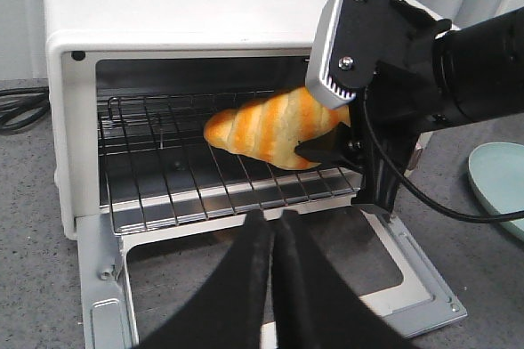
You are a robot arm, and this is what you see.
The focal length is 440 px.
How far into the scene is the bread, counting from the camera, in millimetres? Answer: Around 375 millimeters
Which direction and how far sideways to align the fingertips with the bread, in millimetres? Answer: Left by 4 millimeters
